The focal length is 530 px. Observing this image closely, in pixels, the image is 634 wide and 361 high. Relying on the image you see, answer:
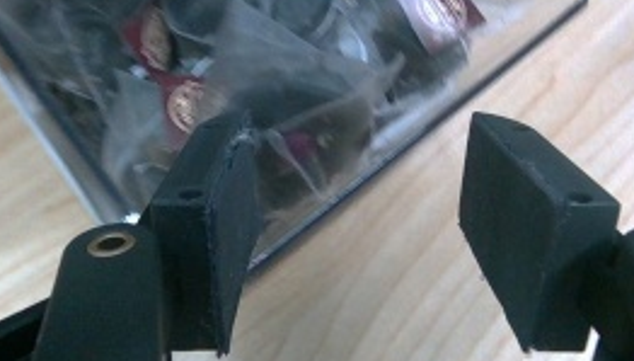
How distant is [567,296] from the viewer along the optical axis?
3.16 inches

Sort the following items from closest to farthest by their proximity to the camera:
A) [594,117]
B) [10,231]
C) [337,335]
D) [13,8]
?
[13,8] < [337,335] < [10,231] < [594,117]

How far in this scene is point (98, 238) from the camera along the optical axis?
0.073m

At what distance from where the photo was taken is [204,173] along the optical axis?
0.270 ft

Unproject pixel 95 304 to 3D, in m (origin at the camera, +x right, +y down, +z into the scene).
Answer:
(-0.026, 0.014, 0.061)

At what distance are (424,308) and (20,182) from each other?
0.155 m

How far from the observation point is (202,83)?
4.95 inches

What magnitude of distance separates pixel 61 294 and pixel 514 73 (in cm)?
21.0

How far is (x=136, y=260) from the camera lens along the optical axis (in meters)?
0.069

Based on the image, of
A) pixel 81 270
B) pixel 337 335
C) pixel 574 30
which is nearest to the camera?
pixel 81 270

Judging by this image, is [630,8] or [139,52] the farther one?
[630,8]

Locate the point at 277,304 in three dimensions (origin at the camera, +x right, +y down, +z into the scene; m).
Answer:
(-0.013, 0.039, 0.173)

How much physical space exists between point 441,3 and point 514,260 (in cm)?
8.5

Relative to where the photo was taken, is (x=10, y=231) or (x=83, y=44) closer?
(x=83, y=44)

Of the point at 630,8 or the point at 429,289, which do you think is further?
the point at 630,8

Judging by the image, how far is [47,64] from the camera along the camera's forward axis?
0.124 m

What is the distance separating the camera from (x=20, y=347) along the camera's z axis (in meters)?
0.068

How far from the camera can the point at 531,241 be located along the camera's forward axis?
83mm

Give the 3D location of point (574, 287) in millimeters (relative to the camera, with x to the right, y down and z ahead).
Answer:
(38, 16, 79)

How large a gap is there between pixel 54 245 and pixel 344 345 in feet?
0.348

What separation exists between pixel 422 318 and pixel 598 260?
98 mm

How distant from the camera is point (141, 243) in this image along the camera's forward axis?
72 millimetres

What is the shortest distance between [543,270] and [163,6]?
0.335ft
